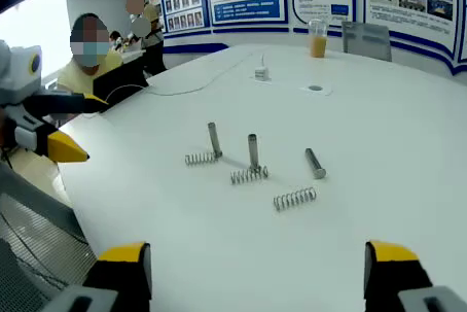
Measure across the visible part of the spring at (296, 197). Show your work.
Physical size ≈ 5.5 cm
Opposite edges: (273, 204), (315, 192)
Size in the image = √((315 - 273)² + (204 - 192)²) = 44 px
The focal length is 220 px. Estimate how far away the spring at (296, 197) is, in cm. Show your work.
Distance = focal length × physical size / size in the image = 220 × 5.5 / 44 = 27.5 cm
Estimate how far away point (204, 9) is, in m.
2.646
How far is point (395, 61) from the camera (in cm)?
171.8
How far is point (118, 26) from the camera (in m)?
3.398
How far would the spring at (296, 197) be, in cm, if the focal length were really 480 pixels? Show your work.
Distance = focal length × physical size / size in the image = 480 × 5.5 / 44 = 60.0 cm
